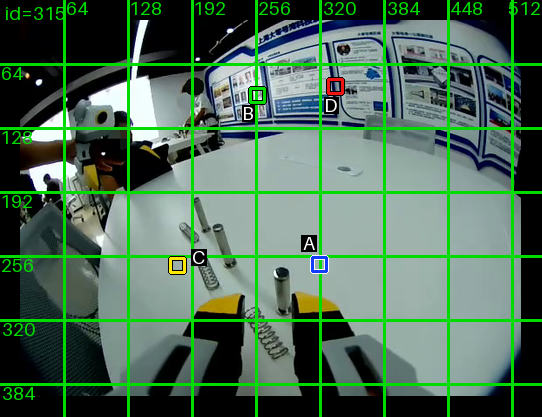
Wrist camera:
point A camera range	20.2cm.
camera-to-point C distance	21.7cm.
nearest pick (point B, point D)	Point D.
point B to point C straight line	342.2cm.
